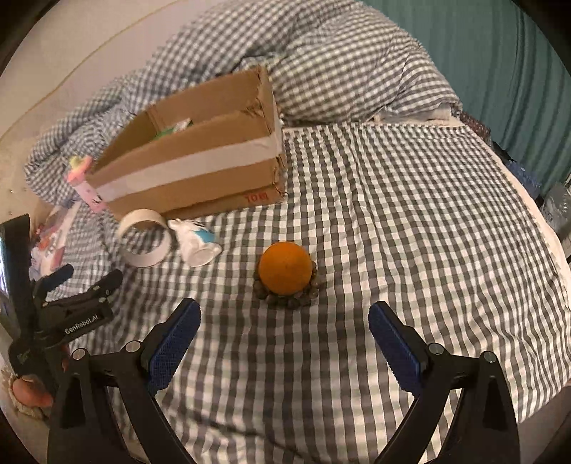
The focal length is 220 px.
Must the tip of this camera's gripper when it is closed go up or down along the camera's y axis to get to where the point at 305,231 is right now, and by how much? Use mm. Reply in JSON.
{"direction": "up", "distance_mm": 43}

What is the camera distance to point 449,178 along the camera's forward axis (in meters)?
0.26

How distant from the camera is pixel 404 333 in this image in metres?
0.07

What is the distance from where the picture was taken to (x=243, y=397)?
159 mm

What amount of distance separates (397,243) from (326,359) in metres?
0.15

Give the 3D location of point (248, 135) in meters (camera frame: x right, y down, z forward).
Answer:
(-0.040, -0.109, 0.214)

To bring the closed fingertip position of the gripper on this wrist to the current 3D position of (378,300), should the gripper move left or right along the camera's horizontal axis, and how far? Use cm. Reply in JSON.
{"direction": "right", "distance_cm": 8.9}

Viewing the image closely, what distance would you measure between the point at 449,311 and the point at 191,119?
0.49 metres

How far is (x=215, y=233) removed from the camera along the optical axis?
29.6 cm

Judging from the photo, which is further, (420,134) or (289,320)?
(420,134)

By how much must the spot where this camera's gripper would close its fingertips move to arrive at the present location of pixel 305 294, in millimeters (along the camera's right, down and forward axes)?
(19, 22, 87)

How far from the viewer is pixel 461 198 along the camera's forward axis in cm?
23.7

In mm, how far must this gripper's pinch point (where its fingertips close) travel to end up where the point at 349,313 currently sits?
95

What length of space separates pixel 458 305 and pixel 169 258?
1.198ft

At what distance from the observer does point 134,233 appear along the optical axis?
319 mm

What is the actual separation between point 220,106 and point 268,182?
0.728 ft

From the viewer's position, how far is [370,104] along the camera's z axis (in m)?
0.34

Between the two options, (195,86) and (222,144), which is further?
(195,86)

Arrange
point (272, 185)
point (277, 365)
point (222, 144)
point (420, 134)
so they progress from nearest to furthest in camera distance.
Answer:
1. point (277, 365)
2. point (222, 144)
3. point (272, 185)
4. point (420, 134)

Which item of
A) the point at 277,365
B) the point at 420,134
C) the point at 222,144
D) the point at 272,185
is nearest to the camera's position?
the point at 277,365

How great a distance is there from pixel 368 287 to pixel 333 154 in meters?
0.24

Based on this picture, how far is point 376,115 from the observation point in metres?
0.36

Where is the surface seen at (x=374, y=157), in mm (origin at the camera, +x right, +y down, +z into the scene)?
(146, -131, 320)

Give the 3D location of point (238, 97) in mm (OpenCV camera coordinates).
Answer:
(-88, -266, 351)

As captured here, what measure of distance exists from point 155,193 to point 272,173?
16.1cm

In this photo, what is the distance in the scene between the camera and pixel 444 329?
0.15 m

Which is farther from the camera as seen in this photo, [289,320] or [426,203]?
[426,203]
